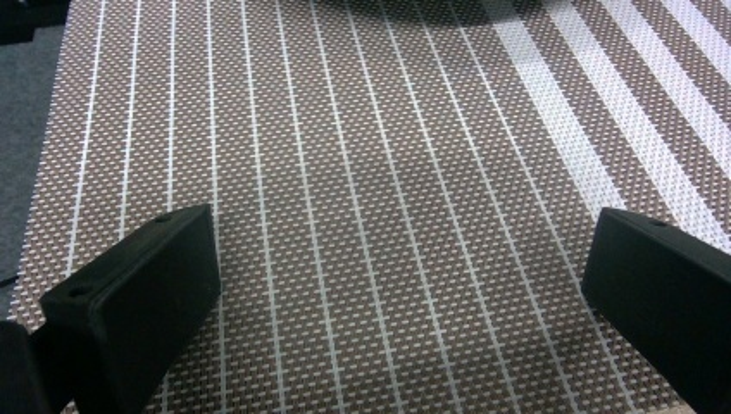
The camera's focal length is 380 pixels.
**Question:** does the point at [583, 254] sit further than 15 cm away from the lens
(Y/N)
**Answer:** N

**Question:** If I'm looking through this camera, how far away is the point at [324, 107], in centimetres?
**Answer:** about 12.3 cm

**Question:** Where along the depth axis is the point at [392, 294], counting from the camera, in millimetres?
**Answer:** about 96 mm

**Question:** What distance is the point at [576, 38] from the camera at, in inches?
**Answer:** about 5.3 in

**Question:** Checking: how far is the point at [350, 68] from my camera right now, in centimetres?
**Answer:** about 13.0 cm

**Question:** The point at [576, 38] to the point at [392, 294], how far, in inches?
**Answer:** about 4.6 in

